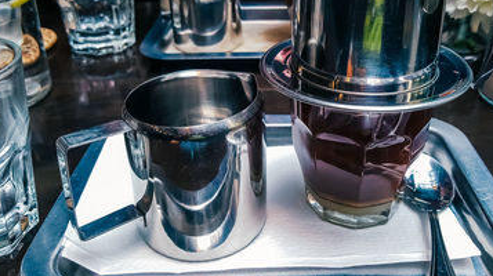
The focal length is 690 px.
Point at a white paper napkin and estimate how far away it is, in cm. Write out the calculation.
Location: (274, 238)
Edge pixels: (71, 225), (477, 250)
Size in the image = √((477 − 71)² + (250 − 225)²) = 407 px
Actual size ≈ 17.4 cm
Distance = focal length × actual size ÷ size in the image = 690 × 17.4 ÷ 407 = 29.5 cm
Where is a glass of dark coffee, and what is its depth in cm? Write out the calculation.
Location: (355, 159)
Edge pixels: (304, 180), (427, 129)
Size in the image = √((427 − 304)² + (180 − 129)²) = 133 px
Actual size ≈ 5.7 cm
Distance = focal length × actual size ÷ size in the image = 690 × 5.7 ÷ 133 = 29.6 cm
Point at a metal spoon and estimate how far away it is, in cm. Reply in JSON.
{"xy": [432, 200], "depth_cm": 31.0}
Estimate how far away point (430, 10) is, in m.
0.267
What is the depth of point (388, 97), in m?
0.264
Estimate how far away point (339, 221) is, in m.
0.305
